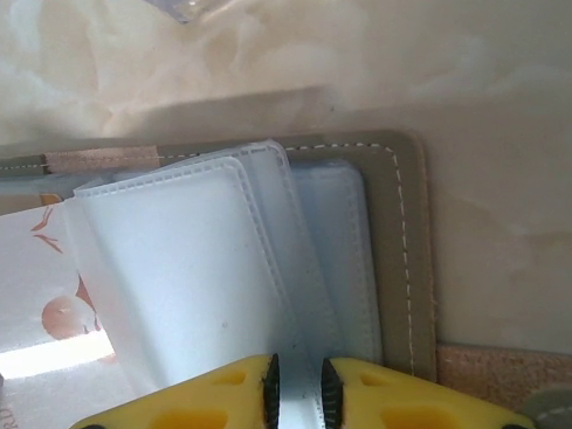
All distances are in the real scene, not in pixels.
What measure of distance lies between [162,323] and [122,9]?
71 millimetres

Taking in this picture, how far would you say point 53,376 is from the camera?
0.392 ft

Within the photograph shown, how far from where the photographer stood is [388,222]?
83 millimetres

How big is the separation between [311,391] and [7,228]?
0.08 meters

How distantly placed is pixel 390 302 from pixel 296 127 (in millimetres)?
38

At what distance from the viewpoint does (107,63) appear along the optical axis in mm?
109

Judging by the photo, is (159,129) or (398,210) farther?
(159,129)

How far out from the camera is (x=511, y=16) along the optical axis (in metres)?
0.06

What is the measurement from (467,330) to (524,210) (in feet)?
0.08

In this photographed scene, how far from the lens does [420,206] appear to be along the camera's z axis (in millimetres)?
79

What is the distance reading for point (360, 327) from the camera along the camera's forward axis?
8.9cm

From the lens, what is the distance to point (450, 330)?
8.3 centimetres

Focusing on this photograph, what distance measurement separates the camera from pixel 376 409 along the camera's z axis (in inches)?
2.69

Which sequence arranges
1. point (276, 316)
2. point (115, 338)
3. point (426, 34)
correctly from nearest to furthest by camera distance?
1. point (426, 34)
2. point (276, 316)
3. point (115, 338)

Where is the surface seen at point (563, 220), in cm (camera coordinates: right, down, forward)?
(4.2, 0.1, 6.8)

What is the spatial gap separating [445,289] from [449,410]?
2.1cm

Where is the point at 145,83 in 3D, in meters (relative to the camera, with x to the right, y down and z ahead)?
(-0.032, -0.030, 0.105)

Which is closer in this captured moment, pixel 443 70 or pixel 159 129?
pixel 443 70

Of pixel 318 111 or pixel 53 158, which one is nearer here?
pixel 318 111

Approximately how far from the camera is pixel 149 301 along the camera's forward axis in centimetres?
10.5

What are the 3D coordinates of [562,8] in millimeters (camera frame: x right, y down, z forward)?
(38, -28, 61)

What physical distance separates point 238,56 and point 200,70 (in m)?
0.01

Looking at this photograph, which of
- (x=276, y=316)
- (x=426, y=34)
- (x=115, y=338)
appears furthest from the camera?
(x=115, y=338)
